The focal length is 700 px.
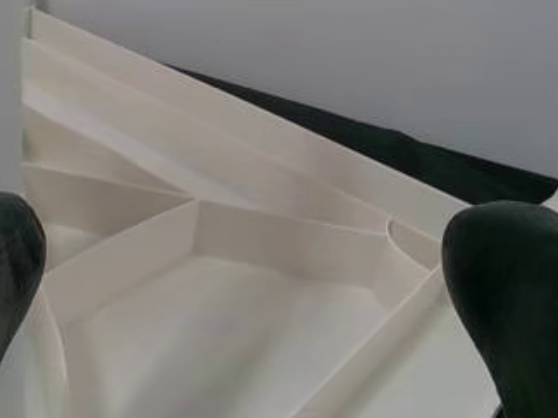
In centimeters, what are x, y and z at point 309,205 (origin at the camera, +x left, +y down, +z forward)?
(-1.6, -0.3, 41.1)

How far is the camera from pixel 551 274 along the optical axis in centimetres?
8.3

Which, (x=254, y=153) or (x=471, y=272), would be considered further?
(x=254, y=153)

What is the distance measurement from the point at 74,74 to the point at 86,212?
0.190 metres

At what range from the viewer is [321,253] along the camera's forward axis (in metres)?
0.374

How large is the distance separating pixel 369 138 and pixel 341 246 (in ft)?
0.680

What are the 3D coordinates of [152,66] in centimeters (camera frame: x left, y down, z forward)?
(9.6, -10.8, 51.2)

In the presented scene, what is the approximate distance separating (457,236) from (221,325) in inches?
8.91

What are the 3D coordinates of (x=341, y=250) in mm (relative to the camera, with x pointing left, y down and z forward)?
(-31, 21, 373)

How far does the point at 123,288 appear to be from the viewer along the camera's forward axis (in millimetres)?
323

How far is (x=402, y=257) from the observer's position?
36.7cm

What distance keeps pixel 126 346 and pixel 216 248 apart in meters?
0.093

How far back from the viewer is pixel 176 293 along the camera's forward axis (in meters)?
0.330

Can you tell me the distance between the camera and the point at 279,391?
0.286m

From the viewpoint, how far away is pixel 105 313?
30.5 cm

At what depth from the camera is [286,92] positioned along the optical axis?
60.4cm

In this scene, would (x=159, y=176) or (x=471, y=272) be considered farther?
(x=159, y=176)

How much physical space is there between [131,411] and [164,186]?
185 mm

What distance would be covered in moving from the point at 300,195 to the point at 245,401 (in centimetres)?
16.6

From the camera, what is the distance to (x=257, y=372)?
0.966ft
